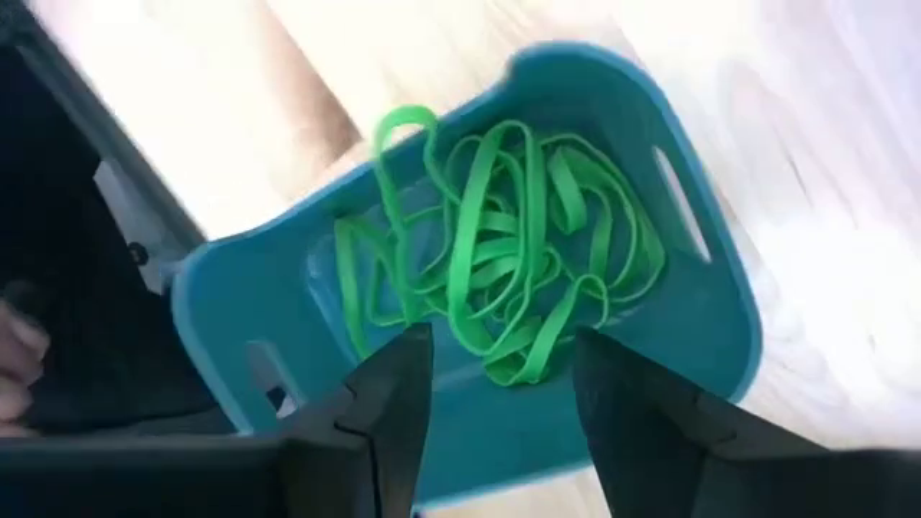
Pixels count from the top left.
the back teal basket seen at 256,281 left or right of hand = left
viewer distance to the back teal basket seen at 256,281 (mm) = 169
